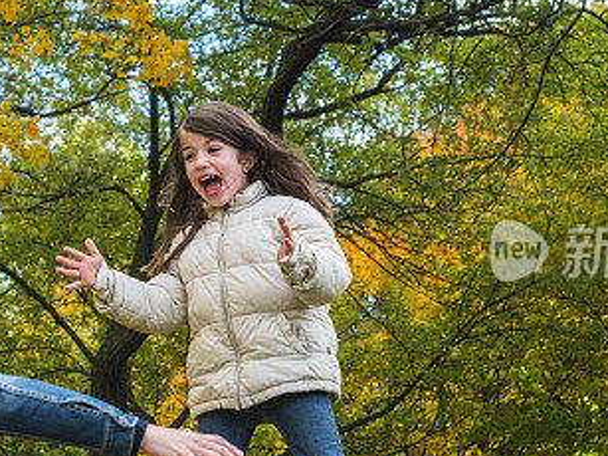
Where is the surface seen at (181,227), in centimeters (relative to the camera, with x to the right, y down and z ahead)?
(-52, 0, 517)

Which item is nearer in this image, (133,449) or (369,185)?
(133,449)

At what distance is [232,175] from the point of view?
4.99 m

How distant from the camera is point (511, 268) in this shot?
13791mm

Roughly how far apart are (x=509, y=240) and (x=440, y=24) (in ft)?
12.5

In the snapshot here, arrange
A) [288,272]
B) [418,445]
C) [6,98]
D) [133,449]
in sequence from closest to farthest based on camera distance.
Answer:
[133,449] → [288,272] → [6,98] → [418,445]

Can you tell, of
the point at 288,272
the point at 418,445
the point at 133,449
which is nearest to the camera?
the point at 133,449

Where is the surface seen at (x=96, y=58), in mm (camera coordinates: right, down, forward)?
(-2136, -1748, 12414)

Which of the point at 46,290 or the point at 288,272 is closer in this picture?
the point at 288,272

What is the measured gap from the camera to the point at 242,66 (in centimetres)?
1273

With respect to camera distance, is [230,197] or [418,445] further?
[418,445]

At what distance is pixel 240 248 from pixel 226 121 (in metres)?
0.57

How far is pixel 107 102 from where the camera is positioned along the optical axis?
14.6 m

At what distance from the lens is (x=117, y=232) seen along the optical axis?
14.4 meters

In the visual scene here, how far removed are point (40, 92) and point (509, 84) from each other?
191 inches

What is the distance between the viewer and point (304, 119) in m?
13.6

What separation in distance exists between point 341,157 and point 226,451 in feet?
37.4

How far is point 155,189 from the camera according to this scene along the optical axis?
13.2 meters

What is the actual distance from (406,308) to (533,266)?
171 cm

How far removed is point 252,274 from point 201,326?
0.32m

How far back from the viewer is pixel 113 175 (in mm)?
14526

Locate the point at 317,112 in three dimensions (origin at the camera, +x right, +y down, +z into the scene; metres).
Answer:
(0.13, -1.22, 12.99)

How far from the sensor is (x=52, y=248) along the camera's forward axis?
47.0 feet
